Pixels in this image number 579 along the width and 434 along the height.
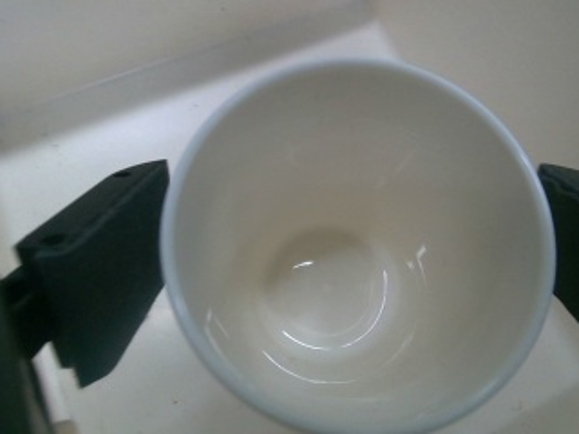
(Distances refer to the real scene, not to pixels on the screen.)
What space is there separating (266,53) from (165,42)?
0.162ft

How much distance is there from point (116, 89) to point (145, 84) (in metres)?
0.014

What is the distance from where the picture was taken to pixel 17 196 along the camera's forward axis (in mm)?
186

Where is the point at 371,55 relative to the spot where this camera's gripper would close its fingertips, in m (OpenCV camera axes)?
(0.029, -0.080, 0.096)

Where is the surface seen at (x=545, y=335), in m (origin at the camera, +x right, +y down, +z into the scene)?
(0.109, 0.051, 0.157)

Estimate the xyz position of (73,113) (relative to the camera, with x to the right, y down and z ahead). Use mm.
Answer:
(-104, -50, 198)

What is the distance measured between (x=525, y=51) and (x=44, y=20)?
18.9 cm

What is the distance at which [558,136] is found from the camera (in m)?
0.129

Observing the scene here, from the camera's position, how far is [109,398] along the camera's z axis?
0.159 metres

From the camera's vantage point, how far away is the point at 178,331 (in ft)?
0.545

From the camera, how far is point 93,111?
0.198 meters

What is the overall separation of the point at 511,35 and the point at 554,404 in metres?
0.146

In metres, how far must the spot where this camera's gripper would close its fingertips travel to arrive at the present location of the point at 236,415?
0.102

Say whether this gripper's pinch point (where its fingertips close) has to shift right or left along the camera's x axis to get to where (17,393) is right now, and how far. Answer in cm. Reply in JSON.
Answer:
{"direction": "left", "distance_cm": 4.7}

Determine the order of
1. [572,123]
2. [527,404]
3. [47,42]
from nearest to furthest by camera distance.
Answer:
[572,123] < [527,404] < [47,42]

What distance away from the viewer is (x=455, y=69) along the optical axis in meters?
0.164

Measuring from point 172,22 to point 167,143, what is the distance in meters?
0.057

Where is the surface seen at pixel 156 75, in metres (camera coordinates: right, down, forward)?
(-0.066, -0.071, 0.203)

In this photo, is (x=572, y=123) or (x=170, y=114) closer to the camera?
(x=572, y=123)

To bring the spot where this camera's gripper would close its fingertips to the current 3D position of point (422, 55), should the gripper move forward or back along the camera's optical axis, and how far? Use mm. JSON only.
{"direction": "forward", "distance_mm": 75}

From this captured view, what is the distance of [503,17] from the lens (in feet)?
0.438

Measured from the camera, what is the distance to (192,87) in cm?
20.0

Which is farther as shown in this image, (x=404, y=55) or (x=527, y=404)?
(x=404, y=55)

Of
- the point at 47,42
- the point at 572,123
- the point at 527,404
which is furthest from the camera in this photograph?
the point at 47,42

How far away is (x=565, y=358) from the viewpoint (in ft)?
0.506

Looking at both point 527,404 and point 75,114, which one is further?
point 75,114

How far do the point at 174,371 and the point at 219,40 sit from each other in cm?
16.0
